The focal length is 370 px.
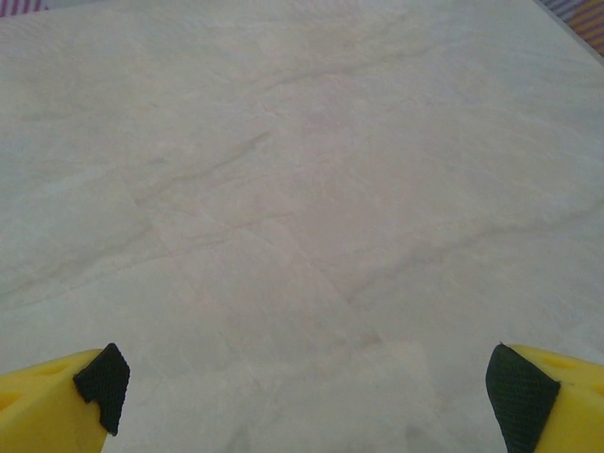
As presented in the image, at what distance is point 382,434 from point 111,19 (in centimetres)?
41.8

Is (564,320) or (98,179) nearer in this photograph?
(564,320)

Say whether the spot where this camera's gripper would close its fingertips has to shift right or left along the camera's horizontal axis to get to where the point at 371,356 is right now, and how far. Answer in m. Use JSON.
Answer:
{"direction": "right", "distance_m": 0.031}

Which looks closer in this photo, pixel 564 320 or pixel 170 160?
pixel 564 320

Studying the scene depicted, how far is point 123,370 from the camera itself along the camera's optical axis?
3.72 inches

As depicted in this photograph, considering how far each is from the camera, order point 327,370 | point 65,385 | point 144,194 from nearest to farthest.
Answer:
point 65,385 → point 327,370 → point 144,194

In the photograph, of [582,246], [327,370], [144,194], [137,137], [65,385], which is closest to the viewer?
[65,385]

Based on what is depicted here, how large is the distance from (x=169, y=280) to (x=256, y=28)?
246 mm

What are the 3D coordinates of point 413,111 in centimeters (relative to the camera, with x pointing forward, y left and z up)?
(24.7, -7.8, 7.8)

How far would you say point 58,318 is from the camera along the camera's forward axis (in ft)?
0.605

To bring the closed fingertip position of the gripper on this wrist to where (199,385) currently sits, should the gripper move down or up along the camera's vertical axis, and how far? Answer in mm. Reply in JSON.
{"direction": "down", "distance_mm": 34}

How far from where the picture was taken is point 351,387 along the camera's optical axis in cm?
15.5

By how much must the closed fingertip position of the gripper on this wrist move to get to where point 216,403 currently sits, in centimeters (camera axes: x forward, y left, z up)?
(6.3, 3.6, -3.9)

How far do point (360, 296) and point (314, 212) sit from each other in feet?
0.181

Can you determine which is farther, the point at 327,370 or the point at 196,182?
the point at 196,182

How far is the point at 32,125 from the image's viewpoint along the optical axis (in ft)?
0.905

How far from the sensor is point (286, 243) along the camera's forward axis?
19.8 centimetres

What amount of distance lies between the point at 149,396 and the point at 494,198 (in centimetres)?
19.9

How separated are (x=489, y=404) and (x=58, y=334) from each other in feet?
0.646

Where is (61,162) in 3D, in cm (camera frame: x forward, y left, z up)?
(24.9, 16.0, 4.4)

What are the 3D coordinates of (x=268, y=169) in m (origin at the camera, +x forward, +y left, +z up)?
(0.229, 0.018, 0.036)

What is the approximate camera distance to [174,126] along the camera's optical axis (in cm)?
26.0

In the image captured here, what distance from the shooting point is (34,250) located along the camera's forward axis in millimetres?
210

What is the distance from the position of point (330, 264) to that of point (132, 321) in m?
0.101

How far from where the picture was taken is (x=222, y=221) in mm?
209

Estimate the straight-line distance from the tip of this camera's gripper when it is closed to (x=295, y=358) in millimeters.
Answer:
74

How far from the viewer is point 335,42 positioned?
0.302 m
